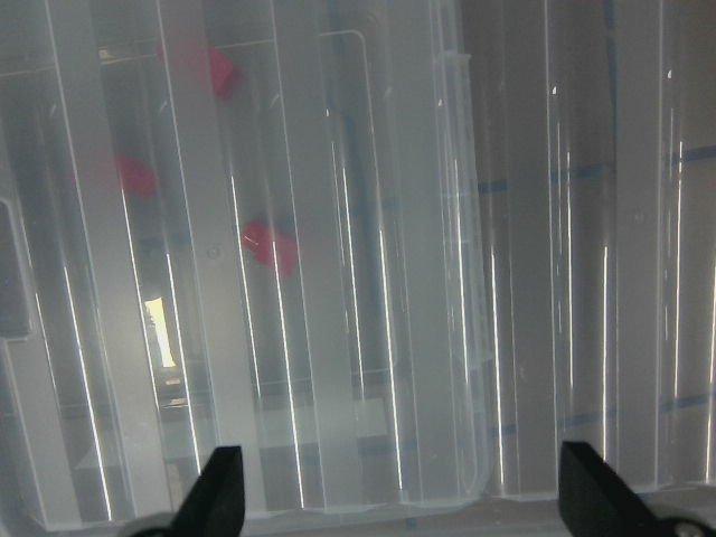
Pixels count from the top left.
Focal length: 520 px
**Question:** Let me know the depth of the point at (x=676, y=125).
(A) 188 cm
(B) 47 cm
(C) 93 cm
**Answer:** B

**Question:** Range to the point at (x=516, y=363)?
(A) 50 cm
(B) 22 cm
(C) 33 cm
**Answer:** A

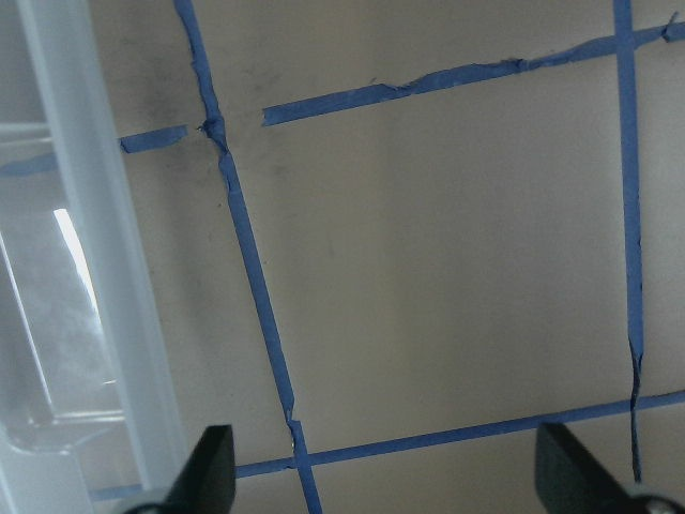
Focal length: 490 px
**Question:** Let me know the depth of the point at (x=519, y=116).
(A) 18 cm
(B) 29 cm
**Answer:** B

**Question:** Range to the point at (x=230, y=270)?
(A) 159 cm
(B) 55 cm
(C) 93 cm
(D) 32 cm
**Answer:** D

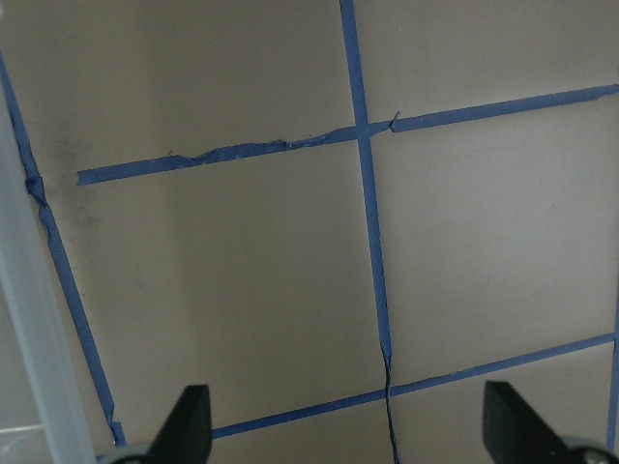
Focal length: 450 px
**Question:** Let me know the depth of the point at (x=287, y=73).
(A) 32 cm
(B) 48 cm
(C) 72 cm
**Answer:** A

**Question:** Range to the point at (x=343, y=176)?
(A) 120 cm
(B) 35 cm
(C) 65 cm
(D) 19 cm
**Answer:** B

